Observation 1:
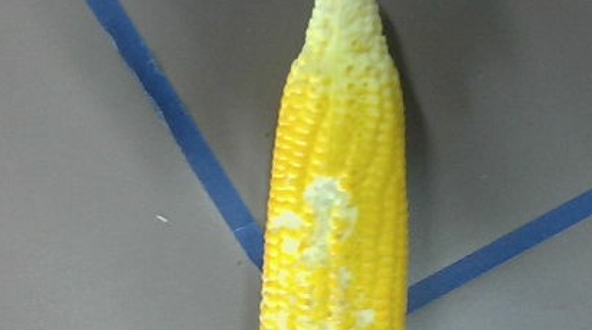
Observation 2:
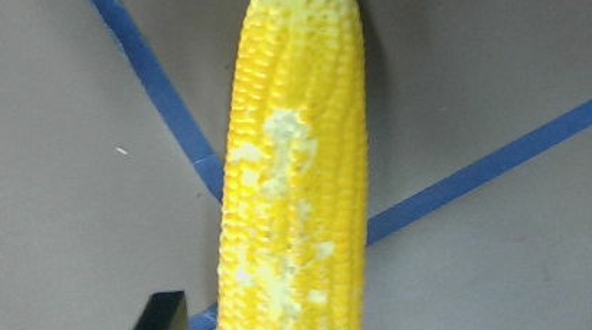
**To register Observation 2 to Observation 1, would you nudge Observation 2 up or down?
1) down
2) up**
1)

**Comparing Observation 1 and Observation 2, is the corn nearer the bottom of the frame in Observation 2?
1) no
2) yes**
1)

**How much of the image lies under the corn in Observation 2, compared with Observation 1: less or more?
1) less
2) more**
2)

